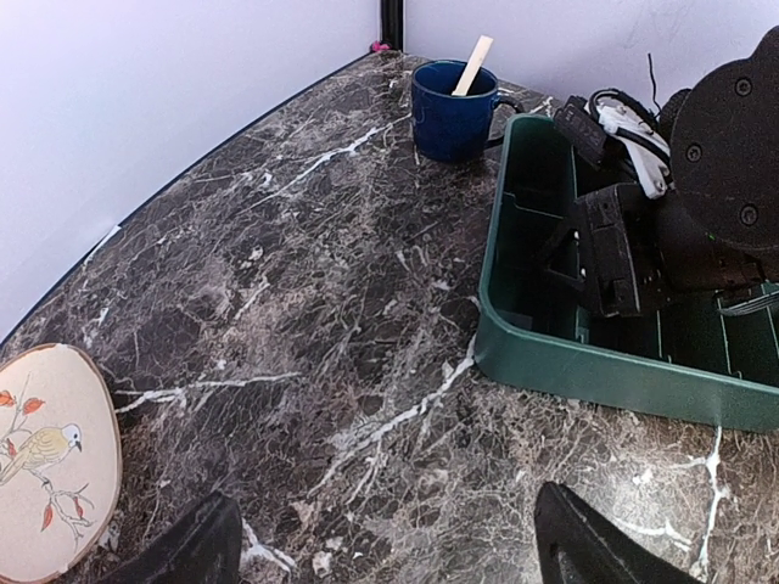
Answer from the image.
Q1. If the hand sits mid-frame, which side of it, left or right, has more room to spare because of the round wooden coaster at (61, 449)?
A1. right

Q2. If a printed copy of the photo were rotated by 180 degrees twice, where would the round wooden coaster at (61, 449) be, right or left?
A2. left

